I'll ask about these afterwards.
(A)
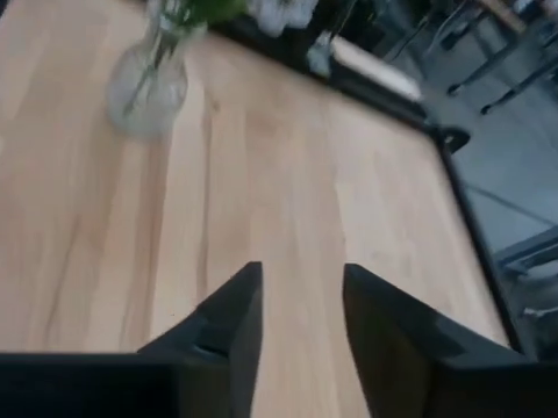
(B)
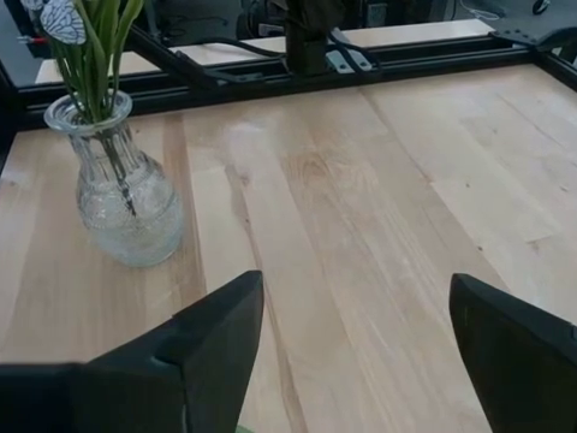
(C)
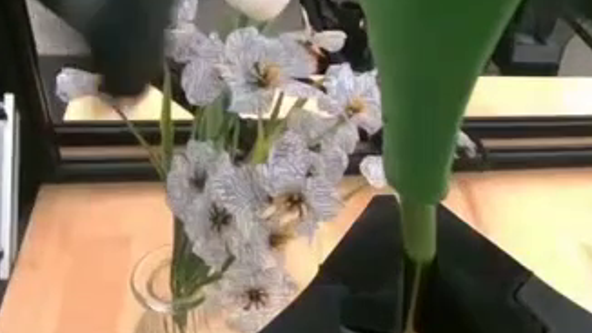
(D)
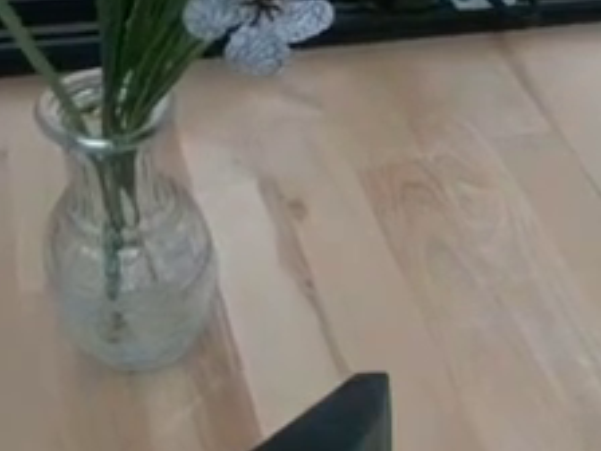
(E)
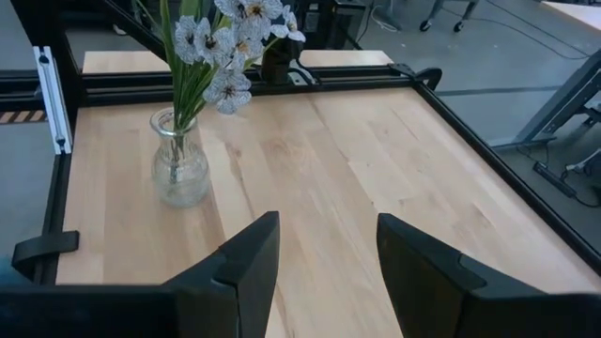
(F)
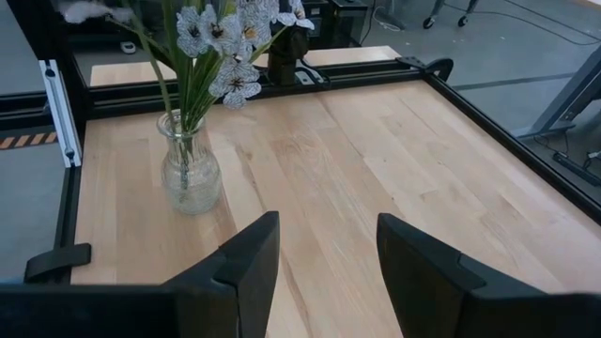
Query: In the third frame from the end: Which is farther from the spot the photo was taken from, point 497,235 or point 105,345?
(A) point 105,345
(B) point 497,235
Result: B
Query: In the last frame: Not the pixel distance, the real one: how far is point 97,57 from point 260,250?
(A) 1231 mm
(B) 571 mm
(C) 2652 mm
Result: C
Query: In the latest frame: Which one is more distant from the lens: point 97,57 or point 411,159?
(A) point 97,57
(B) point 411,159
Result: A
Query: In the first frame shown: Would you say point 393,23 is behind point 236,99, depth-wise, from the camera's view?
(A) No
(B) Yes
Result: B
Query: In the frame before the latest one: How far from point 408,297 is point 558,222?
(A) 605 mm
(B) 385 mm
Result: A
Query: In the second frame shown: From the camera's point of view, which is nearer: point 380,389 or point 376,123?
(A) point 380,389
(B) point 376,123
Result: A
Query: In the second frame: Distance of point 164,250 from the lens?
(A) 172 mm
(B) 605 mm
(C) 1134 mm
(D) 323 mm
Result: D
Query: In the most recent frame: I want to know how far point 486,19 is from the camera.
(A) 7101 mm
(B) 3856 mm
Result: B
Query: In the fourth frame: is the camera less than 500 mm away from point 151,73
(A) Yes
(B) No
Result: A
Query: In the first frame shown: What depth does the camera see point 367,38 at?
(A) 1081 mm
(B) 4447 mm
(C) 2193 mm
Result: C
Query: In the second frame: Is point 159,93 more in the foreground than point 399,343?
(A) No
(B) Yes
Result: A
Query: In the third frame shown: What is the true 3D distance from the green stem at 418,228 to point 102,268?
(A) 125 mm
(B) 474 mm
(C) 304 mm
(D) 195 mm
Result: B
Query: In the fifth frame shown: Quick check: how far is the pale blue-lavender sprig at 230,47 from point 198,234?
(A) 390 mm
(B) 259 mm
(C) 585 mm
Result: B
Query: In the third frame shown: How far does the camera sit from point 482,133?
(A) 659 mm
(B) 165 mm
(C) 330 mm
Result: A
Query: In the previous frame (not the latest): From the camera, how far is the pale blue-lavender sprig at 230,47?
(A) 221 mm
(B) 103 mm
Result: A
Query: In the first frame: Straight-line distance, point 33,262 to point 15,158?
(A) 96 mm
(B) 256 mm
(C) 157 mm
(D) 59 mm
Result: A
